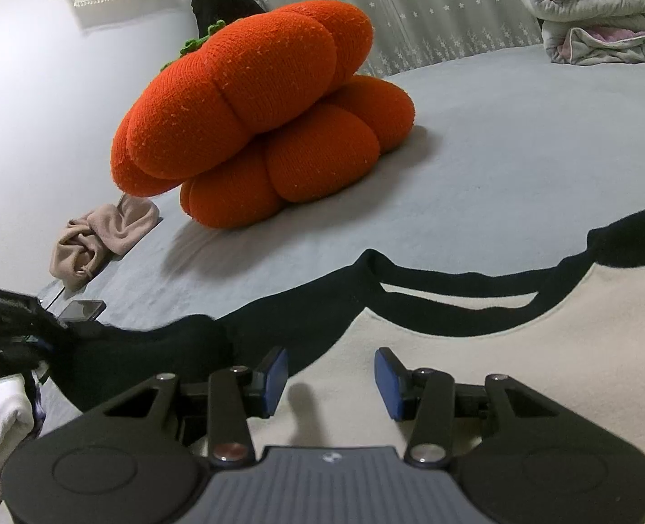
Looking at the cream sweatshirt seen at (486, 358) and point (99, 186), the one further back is point (99, 186).
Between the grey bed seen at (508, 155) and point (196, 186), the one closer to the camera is the grey bed seen at (508, 155).
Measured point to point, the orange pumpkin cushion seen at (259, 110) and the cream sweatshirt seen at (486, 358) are 27.4cm apart.
